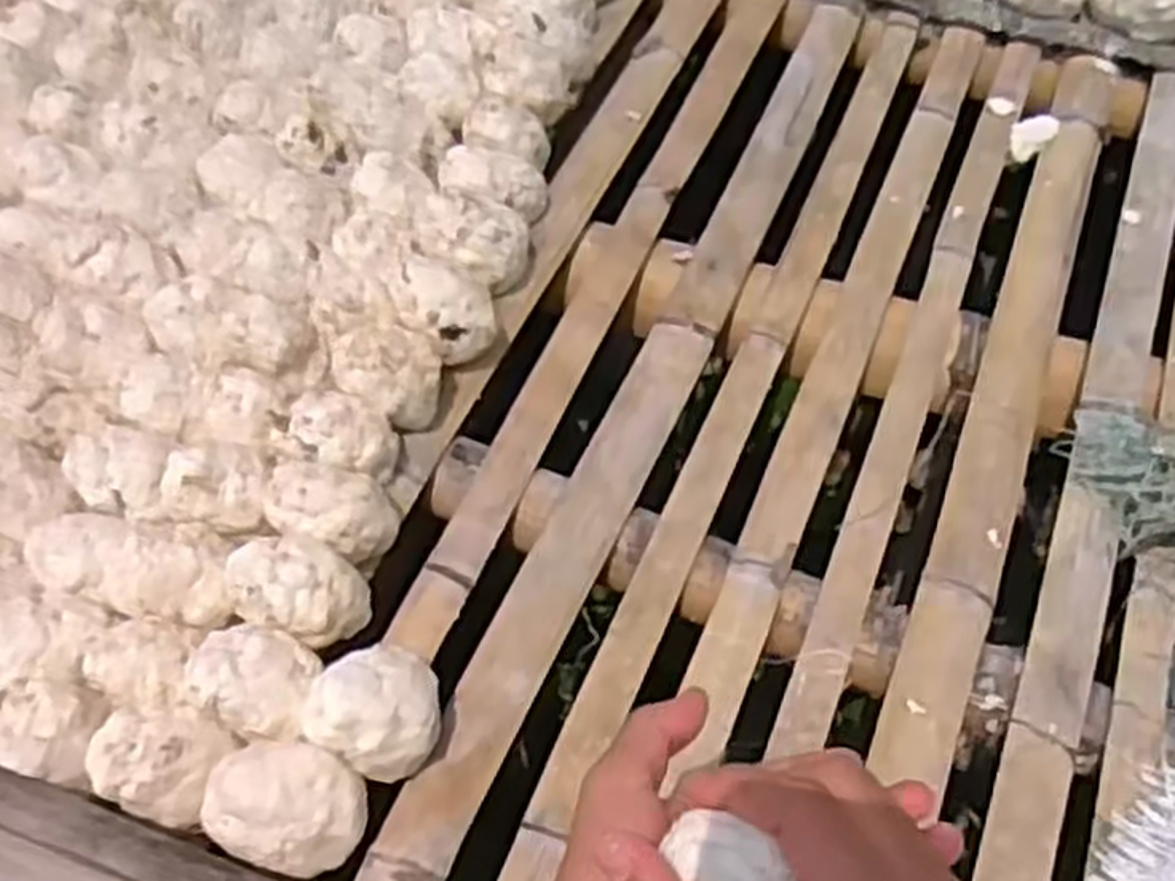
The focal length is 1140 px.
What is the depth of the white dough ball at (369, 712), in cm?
63.2
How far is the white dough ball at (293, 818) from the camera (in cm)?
60.4
